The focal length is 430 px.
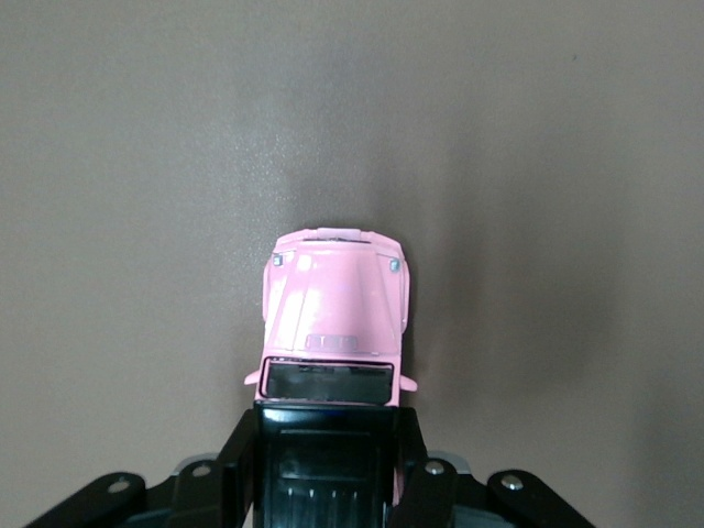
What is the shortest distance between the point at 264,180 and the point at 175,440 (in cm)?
11.5

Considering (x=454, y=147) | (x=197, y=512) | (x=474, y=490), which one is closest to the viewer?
(x=197, y=512)

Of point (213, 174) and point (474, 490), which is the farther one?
point (213, 174)

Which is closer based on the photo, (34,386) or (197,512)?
(197,512)

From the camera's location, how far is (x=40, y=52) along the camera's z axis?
0.540ft

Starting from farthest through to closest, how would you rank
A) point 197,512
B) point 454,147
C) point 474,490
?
point 454,147
point 474,490
point 197,512

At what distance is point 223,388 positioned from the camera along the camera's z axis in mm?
175

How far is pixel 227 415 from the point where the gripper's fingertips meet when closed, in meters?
0.04

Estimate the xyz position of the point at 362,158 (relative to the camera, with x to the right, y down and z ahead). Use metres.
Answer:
(0.003, -0.043, 0.165)

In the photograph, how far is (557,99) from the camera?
6.33 inches

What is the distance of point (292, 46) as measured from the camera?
0.531 ft

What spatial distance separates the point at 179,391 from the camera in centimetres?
17.6

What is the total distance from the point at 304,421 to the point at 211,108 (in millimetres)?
122

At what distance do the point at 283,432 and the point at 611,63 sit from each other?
175 millimetres

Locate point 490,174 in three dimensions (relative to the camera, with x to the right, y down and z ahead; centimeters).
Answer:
(5.2, -3.6, 16.4)

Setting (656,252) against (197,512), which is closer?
(197,512)

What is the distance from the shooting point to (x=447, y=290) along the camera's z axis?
0.554ft

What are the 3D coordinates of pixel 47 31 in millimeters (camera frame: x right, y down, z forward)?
(-119, -92, 164)

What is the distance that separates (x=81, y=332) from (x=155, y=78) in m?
0.11

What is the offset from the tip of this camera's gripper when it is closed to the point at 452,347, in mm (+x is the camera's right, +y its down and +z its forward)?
(49, -31, 6)

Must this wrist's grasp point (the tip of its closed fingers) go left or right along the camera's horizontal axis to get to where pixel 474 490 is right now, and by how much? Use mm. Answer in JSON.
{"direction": "right", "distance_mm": 42}

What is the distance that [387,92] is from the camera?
162 mm

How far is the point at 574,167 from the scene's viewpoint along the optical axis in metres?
0.16

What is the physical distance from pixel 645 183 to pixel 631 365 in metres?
0.07

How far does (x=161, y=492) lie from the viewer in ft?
0.37

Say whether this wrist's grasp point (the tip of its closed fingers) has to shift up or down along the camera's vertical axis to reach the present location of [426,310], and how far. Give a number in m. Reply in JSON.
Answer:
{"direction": "up", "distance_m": 0.046}

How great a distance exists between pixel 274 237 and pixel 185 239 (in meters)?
0.04
